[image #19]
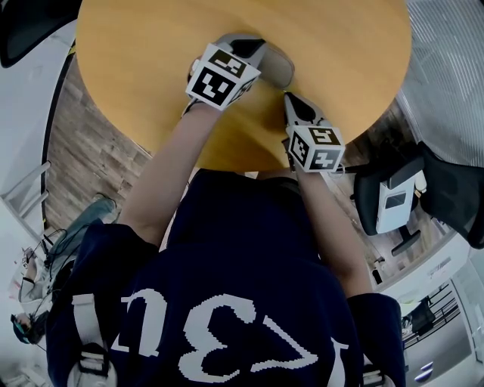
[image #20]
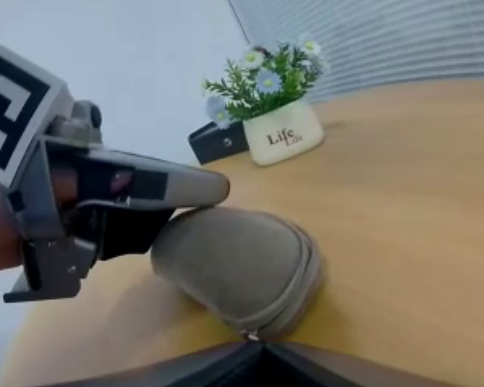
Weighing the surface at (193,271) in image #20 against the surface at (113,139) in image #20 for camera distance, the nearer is the surface at (193,271) in image #20.
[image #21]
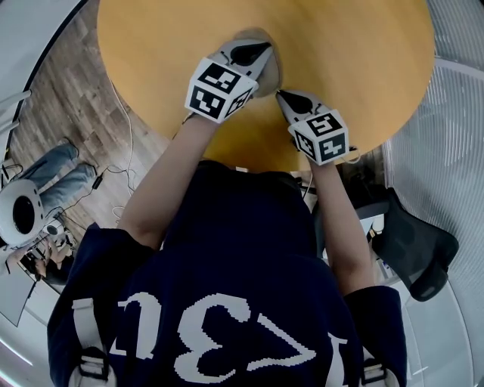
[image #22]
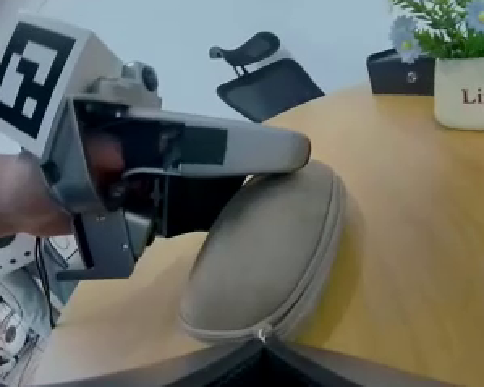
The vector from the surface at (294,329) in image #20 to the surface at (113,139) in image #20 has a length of 1393 mm.
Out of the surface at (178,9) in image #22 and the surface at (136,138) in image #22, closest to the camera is the surface at (136,138) in image #22.
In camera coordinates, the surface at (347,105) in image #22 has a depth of 486 mm.
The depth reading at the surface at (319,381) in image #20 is 63 mm.
